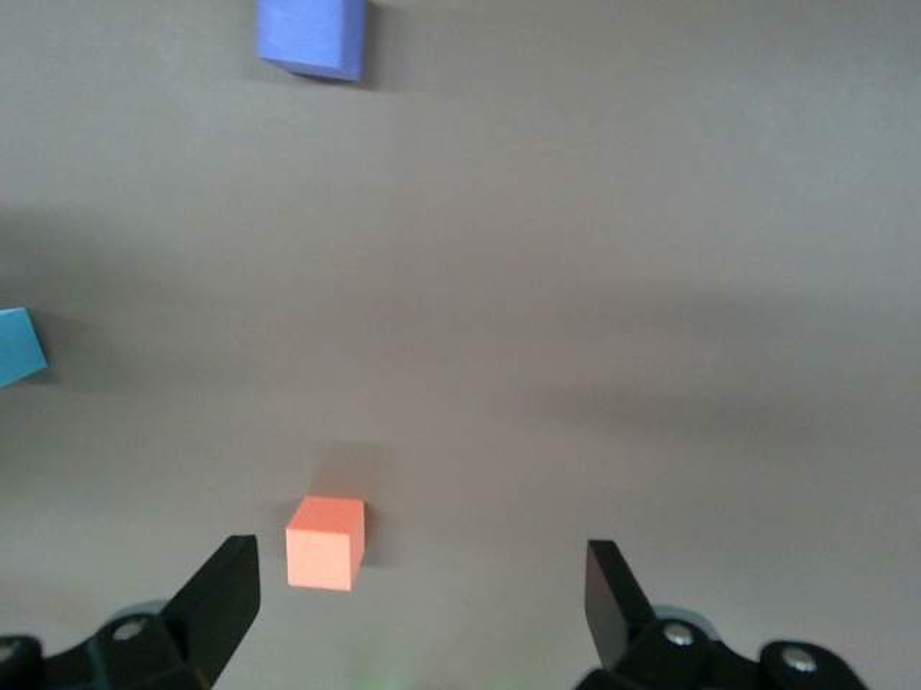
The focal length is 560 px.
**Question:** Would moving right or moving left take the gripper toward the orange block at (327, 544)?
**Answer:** left

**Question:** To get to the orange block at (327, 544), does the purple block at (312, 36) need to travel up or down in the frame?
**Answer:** down

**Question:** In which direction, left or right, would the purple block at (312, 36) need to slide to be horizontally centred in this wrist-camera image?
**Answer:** right

